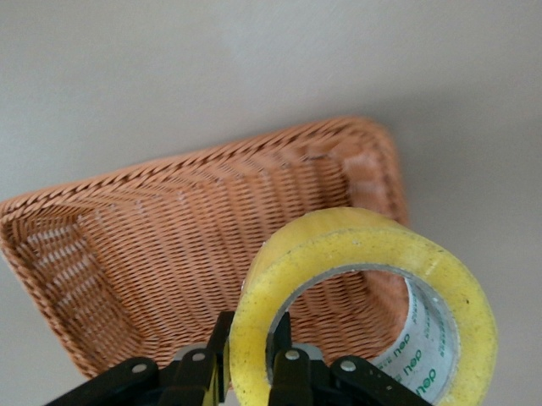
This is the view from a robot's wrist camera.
closer one? pixel [236, 376] / the basket near [127, 254] pixel [236, 376]
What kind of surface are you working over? It is a plain, light grey surface.
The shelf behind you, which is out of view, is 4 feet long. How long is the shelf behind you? 4 feet long
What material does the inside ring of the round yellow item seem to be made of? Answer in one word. Cardboard
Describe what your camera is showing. Your black gripper is at a roll of yellow tape, with a brown woven basket behind it on a plain grey surface.
